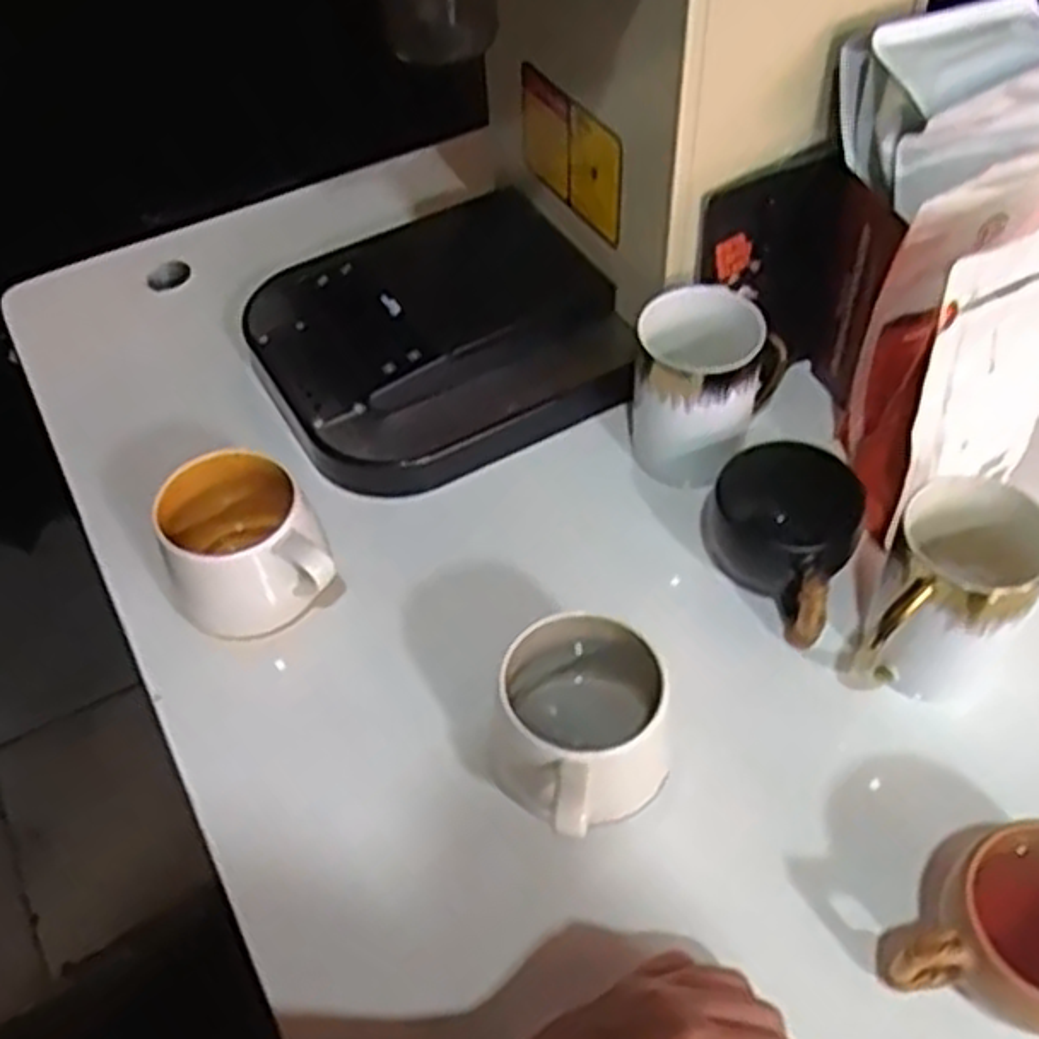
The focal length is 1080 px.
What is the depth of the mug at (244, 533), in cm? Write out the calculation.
Endpoints: (207, 453), (275, 632)
Physical span ≈ 10.8 cm
Span in pixels = sqrt((275 - 207)^2 + (632 - 453)^2) = 191 px
Distance from the camera = focal length * physical span / span in pixels = 1080 * 10.8 / 191 = 61.1 cm
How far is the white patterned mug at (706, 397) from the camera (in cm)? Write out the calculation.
Endpoints: (704, 283), (704, 486)
Physical span ≈ 12.2 cm
Span in pixels = 486 - 283 = 203 px
Distance from the camera = focal length * physical span / span in pixels = 1080 * 12.2 / 203 = 64.9 cm
